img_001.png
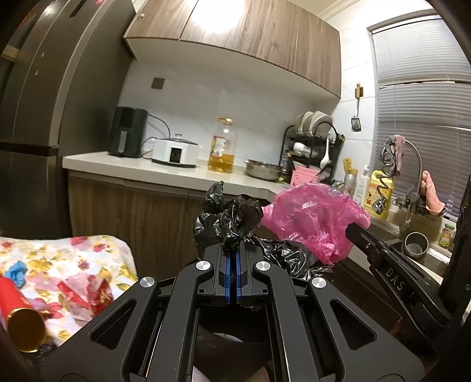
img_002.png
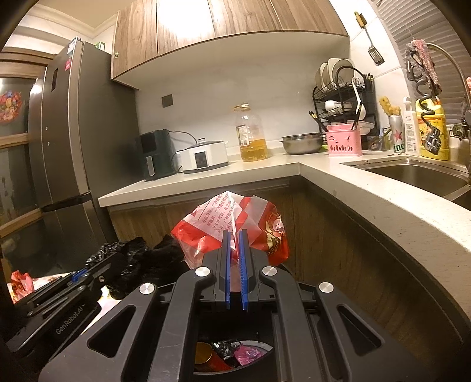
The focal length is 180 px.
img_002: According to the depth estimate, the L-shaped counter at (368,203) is 0.222 m from the camera.
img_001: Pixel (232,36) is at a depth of 0.784 m.
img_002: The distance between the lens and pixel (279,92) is 1.099 m.
